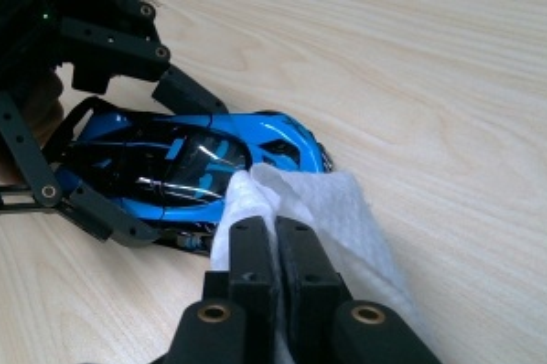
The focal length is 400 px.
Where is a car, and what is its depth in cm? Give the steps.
Pixel: (156, 160)
Opposite edges: (181, 247), (191, 115)
Apparent size = √((191 - 181)² + (247 - 115)²) = 132 px
Physical size ≈ 6.1 cm
Distance = focal length · physical size / apparent size = 400 · 6.1 / 132 = 18.5 cm
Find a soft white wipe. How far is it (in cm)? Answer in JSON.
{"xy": [319, 198], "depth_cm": 12.5}
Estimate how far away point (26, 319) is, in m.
0.191
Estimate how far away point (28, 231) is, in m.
0.230
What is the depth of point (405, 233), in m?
0.152
